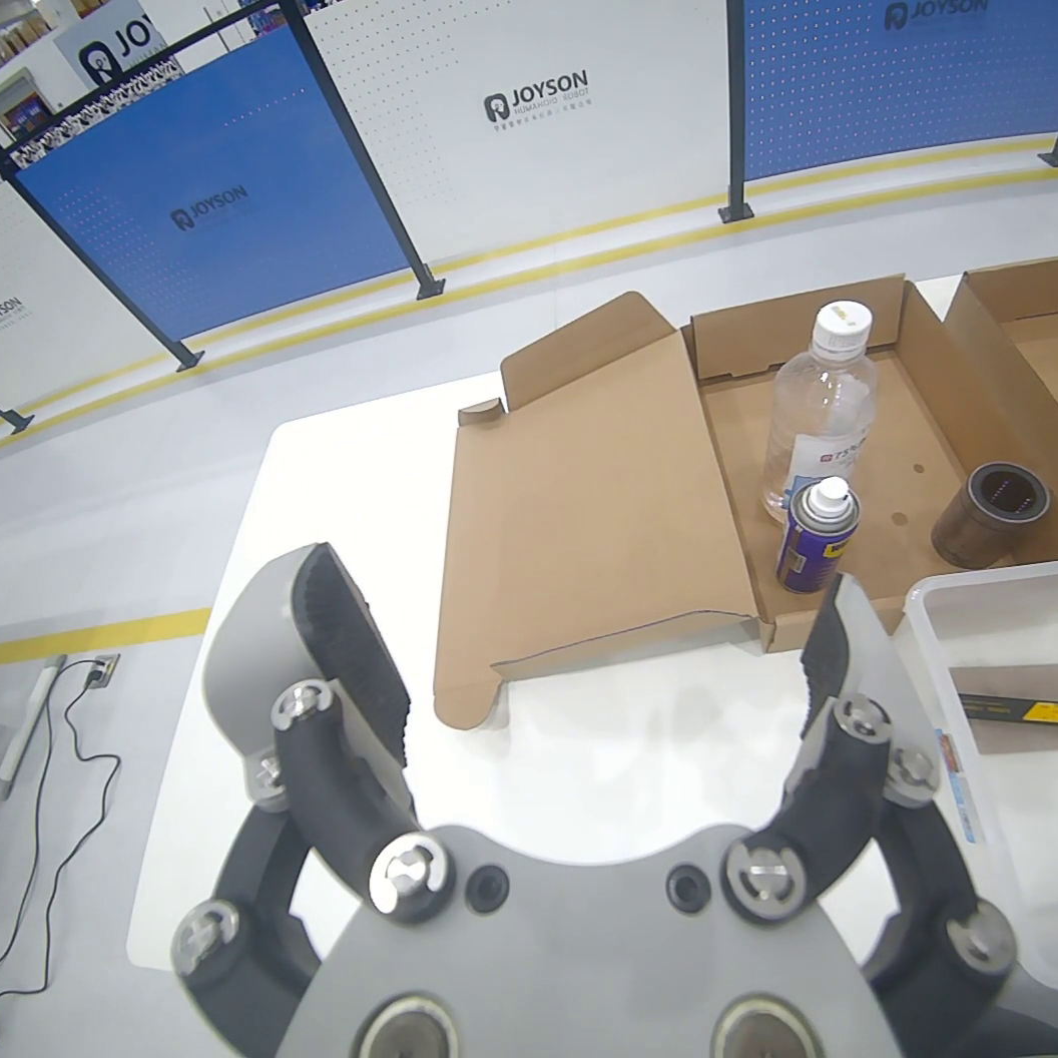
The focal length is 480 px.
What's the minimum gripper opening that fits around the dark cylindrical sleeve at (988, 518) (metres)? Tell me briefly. About 0.054 m, judging by the image.
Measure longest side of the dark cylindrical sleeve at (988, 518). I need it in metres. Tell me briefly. close to 0.083 m
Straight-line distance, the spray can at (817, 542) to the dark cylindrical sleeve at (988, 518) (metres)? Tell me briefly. They're about 0.118 m apart.
